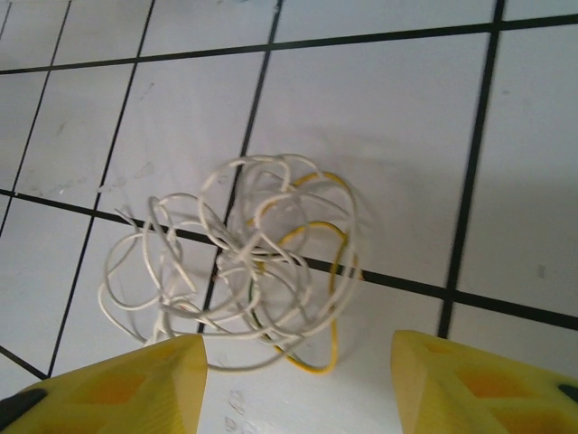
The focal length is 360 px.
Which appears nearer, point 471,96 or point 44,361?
point 471,96

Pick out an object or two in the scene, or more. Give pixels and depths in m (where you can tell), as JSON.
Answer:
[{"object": "tiled table", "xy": [406, 117], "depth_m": 0.140}, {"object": "cables", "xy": [253, 262]}]

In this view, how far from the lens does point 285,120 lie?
16.5cm

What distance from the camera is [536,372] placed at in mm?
68

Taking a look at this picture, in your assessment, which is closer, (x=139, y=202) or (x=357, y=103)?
(x=357, y=103)

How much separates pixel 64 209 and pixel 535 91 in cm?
25.7

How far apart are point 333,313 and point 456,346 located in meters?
0.059

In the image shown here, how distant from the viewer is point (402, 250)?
131 mm

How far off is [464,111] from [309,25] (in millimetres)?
86

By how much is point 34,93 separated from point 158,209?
18.0 centimetres

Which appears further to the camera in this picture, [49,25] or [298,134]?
[49,25]

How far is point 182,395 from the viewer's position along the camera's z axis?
0.078 metres

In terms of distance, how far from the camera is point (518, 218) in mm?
117

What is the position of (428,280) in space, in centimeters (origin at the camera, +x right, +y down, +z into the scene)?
(4.9, 2.1, 12.5)

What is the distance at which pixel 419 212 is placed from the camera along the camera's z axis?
0.131 meters

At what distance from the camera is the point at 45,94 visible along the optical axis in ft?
0.878

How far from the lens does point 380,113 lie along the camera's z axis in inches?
5.71

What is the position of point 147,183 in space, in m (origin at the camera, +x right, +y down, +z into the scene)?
(-0.079, -0.021, 0.199)
